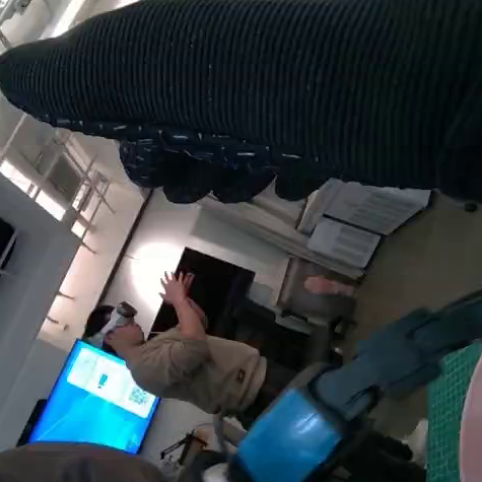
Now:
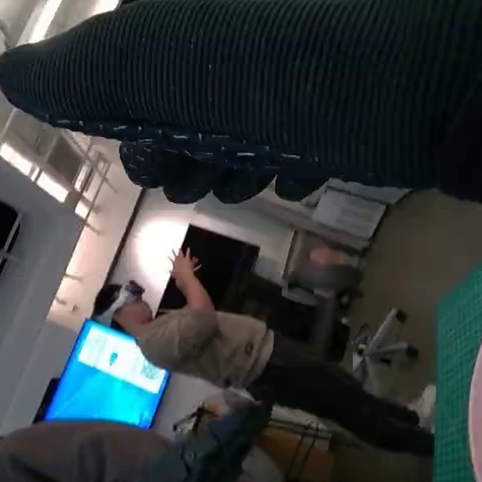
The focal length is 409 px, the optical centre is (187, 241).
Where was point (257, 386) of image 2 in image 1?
[248, 415]
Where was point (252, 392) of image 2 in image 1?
[243, 422]
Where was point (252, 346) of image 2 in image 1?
[244, 373]
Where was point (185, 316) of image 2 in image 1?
[177, 340]
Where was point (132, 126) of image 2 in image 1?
on the gripper
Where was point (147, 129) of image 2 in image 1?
on the gripper
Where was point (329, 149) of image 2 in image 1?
on the gripper
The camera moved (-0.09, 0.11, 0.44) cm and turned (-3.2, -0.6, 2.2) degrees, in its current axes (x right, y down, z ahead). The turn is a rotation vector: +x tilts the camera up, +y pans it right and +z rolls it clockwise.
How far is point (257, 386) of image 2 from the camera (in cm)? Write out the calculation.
Same point in image 1: (248, 415)
Lens distortion: small
Without the rotation = (248, 415) rotated by (3.2, 0.6, -2.2) degrees = (257, 386)
Disparity in x = 257 − 257 = 0 px, too small to triangulate
Depth by eye ≈ 142.8 cm
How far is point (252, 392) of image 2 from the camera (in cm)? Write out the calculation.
Same point in image 1: (243, 422)
Lens distortion: small
Without the rotation = (243, 422) rotated by (3.2, 0.6, -2.2) degrees = (252, 393)
Disparity in y = 393 − 392 = 1 px, too small to triangulate
Depth by eye ≈ 145.2 cm
